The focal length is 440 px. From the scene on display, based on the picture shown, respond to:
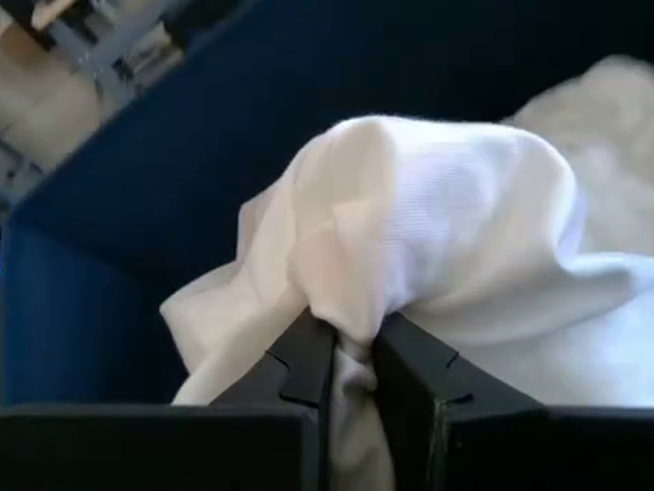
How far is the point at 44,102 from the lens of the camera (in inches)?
118.71

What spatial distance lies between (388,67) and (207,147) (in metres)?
0.10

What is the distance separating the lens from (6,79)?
3219 mm

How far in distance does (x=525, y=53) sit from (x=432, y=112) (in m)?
0.06

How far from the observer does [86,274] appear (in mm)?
226

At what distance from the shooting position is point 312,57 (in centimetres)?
21.8

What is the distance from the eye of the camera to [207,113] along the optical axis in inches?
8.50

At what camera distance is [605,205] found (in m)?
0.17

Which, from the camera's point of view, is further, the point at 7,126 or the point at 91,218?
the point at 7,126

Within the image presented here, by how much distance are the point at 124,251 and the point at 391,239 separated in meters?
0.20

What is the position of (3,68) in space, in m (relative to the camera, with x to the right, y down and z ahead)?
(-2.534, -1.382, 3.278)

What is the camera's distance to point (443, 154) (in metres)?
0.10

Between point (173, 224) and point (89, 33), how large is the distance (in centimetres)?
258.8

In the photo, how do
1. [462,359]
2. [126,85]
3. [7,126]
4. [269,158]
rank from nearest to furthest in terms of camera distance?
[462,359]
[269,158]
[126,85]
[7,126]

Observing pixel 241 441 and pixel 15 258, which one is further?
pixel 15 258

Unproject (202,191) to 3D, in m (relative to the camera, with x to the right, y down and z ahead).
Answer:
(-0.068, -0.029, 0.237)

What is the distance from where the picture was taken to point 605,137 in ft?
0.59
